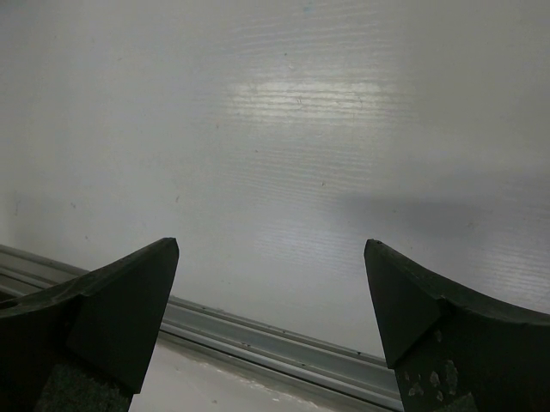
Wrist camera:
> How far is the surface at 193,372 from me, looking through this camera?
Approximately 361 millimetres.
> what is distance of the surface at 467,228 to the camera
Close to 212 millimetres.
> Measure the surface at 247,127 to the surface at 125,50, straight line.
Best guess: 143 millimetres.
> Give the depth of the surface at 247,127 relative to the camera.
Estimated at 265 millimetres.
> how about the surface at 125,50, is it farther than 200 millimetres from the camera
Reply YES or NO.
YES
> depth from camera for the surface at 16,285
I'd say 501 millimetres.
